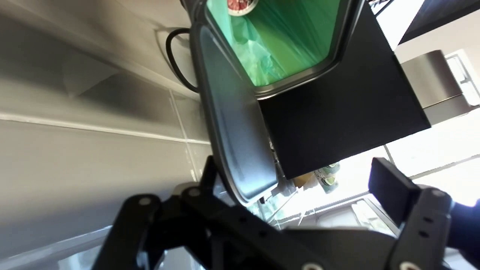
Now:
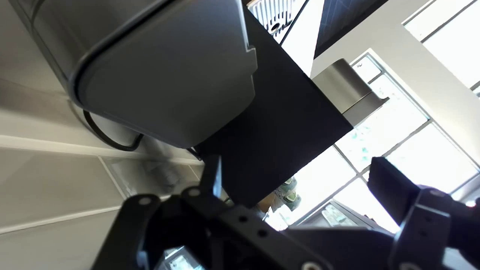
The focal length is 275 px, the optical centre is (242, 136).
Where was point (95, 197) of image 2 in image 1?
[160, 124]
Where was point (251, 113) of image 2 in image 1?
[323, 84]
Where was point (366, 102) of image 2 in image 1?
[452, 105]
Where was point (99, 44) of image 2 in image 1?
out of view
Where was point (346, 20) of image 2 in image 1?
[444, 11]
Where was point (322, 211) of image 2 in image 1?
[352, 205]
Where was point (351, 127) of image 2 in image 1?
[429, 126]
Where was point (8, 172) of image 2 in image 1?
[100, 80]
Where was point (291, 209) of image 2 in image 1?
[326, 192]
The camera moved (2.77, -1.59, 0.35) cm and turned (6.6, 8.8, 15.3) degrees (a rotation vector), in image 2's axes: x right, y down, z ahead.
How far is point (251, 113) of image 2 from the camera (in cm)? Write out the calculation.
Match in image 1: (323, 84)
Lens distortion: small
Without the rotation = (323, 84) rotated by (-6.6, -8.8, -15.3) degrees = (267, 104)
Parallax in x = 267 − 251 = 16 px
Pixels from centre = 267 − 242 = 25 px
Depth = (focal length × move right − pixels from centre × move ahead) ÷ parallax = (275 × 2.77 − 25 × 0.35) ÷ 16 = (761.75 − 8.75) ÷ 16 = 753 ÷ 16 = 47.1 cm
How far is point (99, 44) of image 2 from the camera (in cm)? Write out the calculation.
Match in image 1: out of view, so can't triangulate
Depth by eye ≈ 13.9 cm
